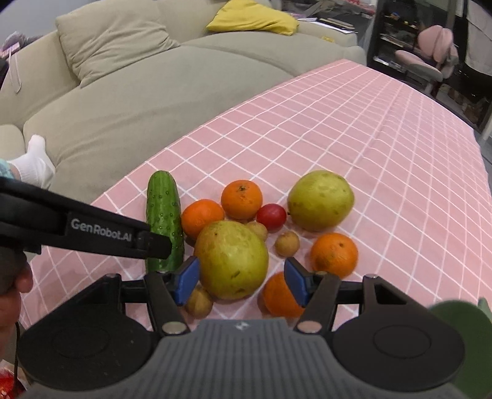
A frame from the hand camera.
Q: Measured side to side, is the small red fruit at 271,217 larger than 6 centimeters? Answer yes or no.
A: no
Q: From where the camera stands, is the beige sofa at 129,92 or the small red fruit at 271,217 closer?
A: Looks like the small red fruit.
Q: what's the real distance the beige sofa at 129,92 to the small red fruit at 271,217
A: My estimate is 47.7 centimeters.
